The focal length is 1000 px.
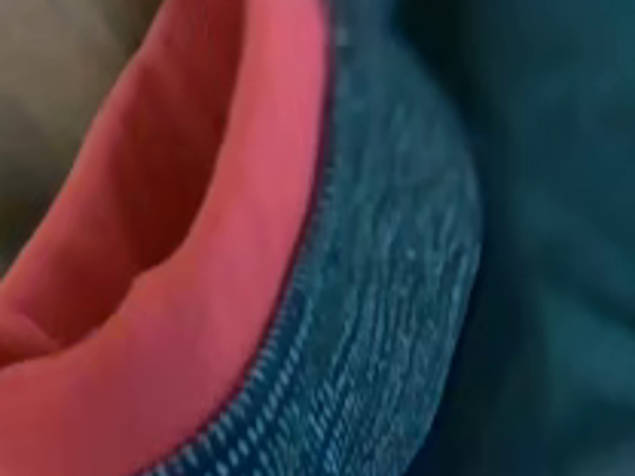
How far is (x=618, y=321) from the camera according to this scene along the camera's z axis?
0.289 m

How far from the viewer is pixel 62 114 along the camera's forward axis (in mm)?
221

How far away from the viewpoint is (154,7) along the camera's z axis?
229 mm

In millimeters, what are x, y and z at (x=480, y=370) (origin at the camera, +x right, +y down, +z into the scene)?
(43, 36, 270)

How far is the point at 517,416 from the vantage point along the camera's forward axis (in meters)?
0.273

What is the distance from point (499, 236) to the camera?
27.2cm

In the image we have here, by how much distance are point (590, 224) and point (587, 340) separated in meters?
0.032

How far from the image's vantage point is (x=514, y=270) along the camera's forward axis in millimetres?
274

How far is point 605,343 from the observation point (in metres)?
0.286

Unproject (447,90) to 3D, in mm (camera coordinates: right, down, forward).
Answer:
(33, -38, 266)

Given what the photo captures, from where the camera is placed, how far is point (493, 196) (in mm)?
271

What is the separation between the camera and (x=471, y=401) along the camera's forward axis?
0.269 meters

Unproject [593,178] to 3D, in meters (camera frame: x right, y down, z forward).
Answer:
(0.075, -0.016, 0.285)
